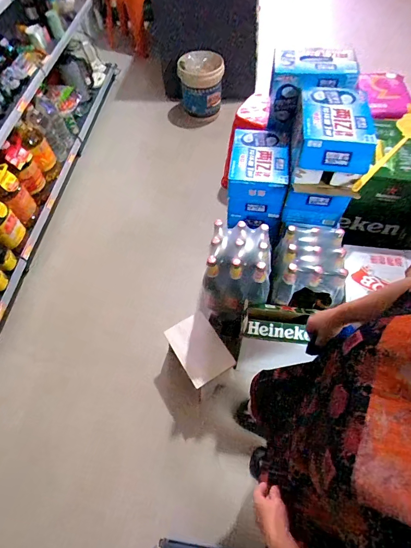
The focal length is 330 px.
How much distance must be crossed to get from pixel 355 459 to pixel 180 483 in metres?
1.158

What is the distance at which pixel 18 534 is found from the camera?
1043 millimetres

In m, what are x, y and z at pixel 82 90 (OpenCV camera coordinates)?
(-0.836, -1.243, 2.249)

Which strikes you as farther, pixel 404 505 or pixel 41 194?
pixel 41 194

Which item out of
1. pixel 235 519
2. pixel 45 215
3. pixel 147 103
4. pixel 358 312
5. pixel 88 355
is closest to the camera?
pixel 358 312

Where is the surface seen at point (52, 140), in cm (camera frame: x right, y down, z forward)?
(-86.9, -75.9, 188.9)

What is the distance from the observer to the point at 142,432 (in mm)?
1267

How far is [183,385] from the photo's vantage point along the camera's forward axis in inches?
52.57

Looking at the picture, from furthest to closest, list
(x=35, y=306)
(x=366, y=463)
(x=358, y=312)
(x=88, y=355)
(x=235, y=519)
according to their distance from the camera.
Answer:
(x=35, y=306), (x=88, y=355), (x=235, y=519), (x=358, y=312), (x=366, y=463)

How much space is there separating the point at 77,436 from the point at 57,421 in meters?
0.094

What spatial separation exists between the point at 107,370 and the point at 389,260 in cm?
118.0

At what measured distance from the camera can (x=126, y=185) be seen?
6.839 feet

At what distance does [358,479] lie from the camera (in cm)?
23.5

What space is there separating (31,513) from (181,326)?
0.778 metres

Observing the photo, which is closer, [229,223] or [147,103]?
[229,223]

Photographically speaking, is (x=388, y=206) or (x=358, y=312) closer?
(x=358, y=312)

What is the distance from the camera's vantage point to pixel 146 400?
1331mm

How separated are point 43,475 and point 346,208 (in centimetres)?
138.7

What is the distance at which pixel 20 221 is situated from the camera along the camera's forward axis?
5.144 feet

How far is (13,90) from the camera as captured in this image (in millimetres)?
1614

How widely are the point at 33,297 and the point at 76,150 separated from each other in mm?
1007

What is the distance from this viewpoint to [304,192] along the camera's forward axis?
1.102 metres

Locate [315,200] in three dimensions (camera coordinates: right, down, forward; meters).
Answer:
(0.369, -0.248, 1.114)
